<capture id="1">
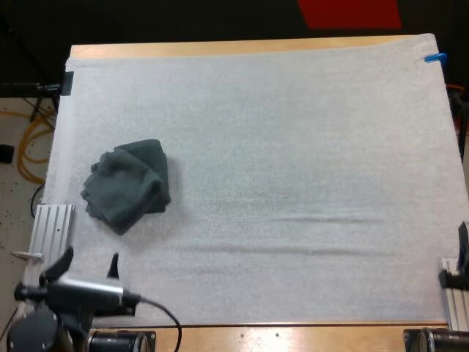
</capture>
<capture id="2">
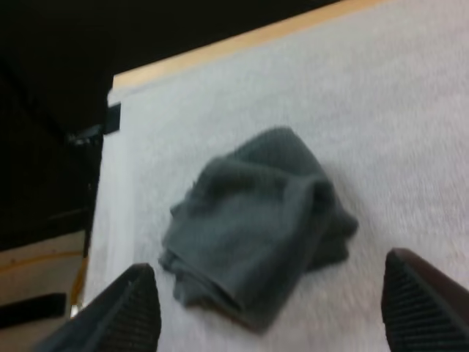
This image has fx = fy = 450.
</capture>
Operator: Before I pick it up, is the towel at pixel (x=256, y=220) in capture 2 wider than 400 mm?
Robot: No.
